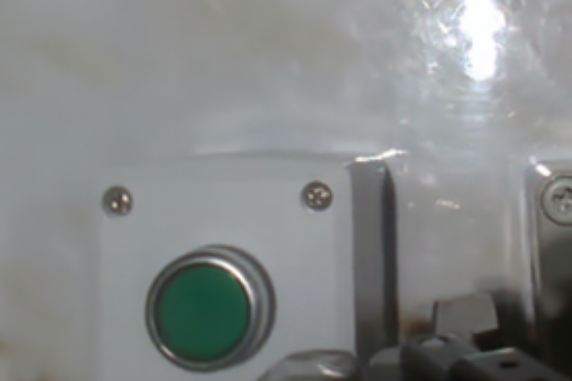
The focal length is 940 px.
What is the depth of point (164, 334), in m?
0.231
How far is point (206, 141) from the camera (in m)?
0.317
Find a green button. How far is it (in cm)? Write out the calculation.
Location: (199, 311)
Edges: (154, 314), (251, 314)
Apparent size = 251 - 154 = 97 px
Real size ≈ 2.4 cm
Depth = focal length × real size / apparent size = 940 × 2.4 / 97 = 23.3 cm
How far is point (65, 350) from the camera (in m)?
0.317
